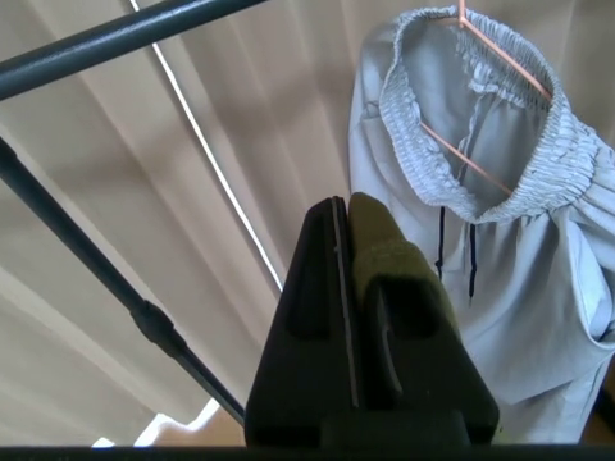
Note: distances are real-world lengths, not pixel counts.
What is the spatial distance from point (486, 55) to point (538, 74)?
1.62 inches

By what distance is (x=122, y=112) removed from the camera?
1.715ft

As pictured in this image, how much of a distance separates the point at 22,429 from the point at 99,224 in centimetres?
70.0

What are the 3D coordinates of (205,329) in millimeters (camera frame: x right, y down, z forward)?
(-212, 207, 872)

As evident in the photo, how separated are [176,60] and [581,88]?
2.053 feet

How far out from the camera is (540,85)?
0.23 metres

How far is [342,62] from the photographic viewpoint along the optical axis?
54.6 cm

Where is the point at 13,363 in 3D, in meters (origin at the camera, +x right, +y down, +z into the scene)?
(-0.572, 0.258, 0.810)

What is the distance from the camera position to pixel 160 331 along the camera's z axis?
1.518 ft

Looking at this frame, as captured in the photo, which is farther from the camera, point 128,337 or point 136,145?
point 128,337

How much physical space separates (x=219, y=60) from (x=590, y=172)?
1.425 feet

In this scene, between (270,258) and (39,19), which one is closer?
(39,19)

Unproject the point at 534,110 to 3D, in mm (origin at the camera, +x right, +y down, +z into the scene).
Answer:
(138, -73, 247)

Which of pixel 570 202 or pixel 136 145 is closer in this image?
pixel 570 202

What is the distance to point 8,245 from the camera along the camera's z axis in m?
0.61

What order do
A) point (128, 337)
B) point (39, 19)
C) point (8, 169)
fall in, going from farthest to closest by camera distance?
point (128, 337), point (39, 19), point (8, 169)

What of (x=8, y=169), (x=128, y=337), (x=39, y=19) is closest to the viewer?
(x=8, y=169)

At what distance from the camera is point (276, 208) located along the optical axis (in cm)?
69.8

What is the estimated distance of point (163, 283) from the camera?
0.75m

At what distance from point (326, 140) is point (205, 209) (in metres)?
0.22

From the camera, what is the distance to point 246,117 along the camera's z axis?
1.893 ft

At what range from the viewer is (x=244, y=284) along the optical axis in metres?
0.80

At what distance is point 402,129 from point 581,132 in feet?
0.43
